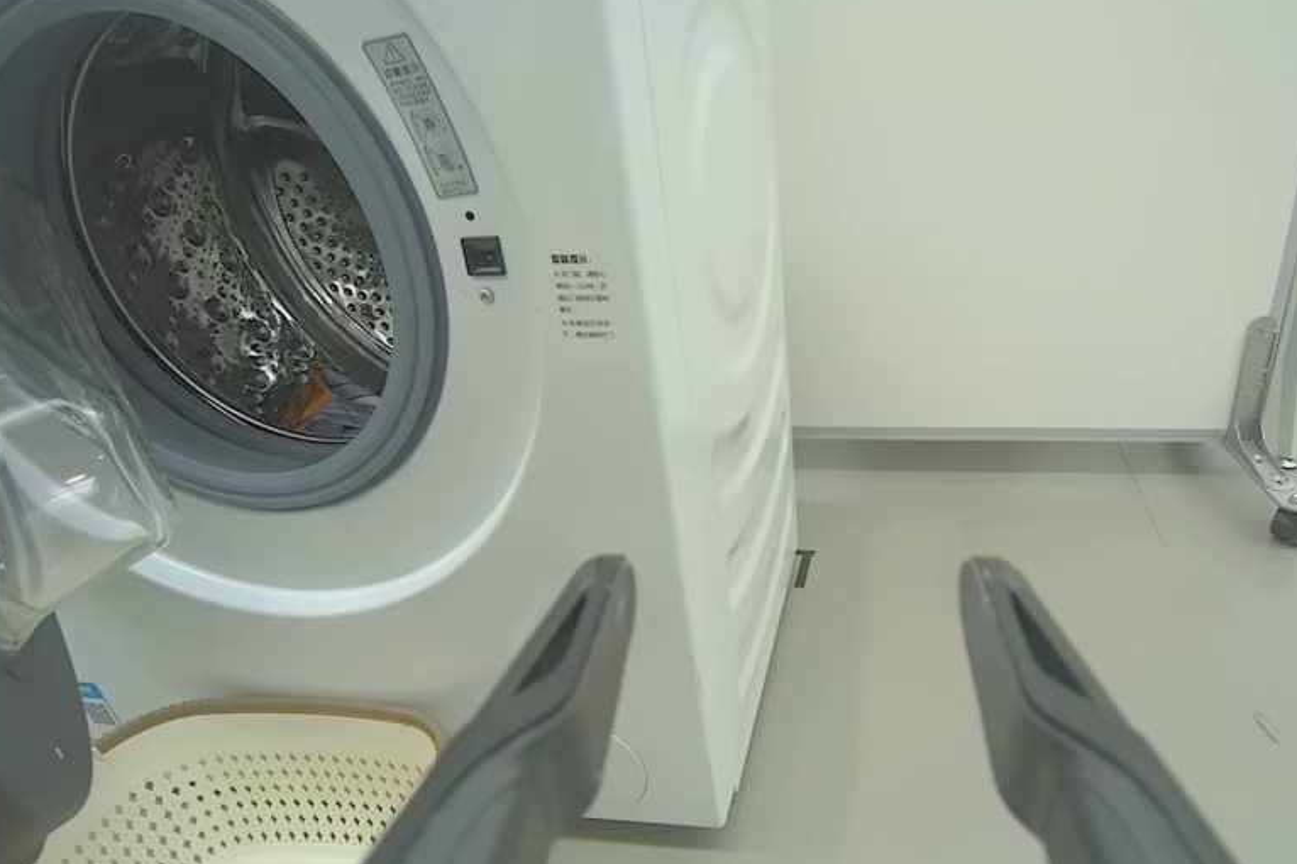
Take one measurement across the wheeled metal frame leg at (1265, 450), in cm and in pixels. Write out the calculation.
True size ≈ 23.2 cm
Endpoints: (1244, 352), (1286, 544)
Size in pixels = √((1286 - 1244)² + (544 - 352)²) = 197 px
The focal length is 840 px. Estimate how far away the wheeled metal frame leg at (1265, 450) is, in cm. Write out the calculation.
Distance from the camera = focal length × true size / size in pixels = 840 × 23.2 / 197 = 98.9 cm
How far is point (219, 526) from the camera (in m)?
0.545
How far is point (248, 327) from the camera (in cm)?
64.9
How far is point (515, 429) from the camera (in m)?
0.469
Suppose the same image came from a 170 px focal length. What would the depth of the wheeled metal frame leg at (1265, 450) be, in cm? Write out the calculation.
Distance from the camera = focal length × true size / size in pixels = 170 × 23.2 / 197 = 20.0 cm
